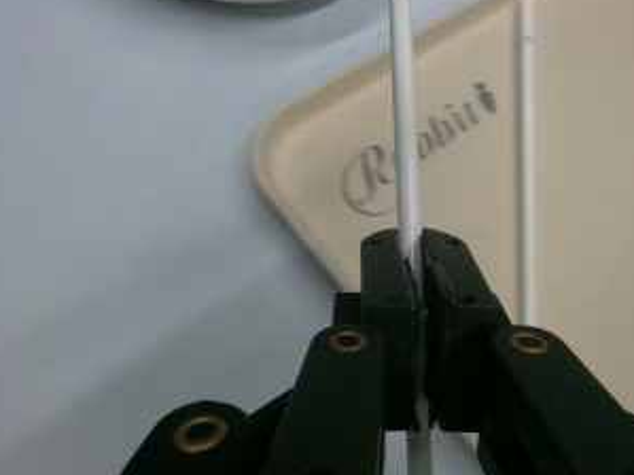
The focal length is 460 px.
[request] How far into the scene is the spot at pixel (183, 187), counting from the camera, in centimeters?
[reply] 22.1 centimetres
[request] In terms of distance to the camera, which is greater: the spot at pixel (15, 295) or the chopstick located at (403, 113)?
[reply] The spot at pixel (15, 295)
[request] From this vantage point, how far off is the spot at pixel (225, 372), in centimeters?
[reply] 18.8 centimetres
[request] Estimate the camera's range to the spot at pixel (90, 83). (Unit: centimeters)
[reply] 24.4 centimetres
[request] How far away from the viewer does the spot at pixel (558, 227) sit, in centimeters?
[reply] 20.8 centimetres
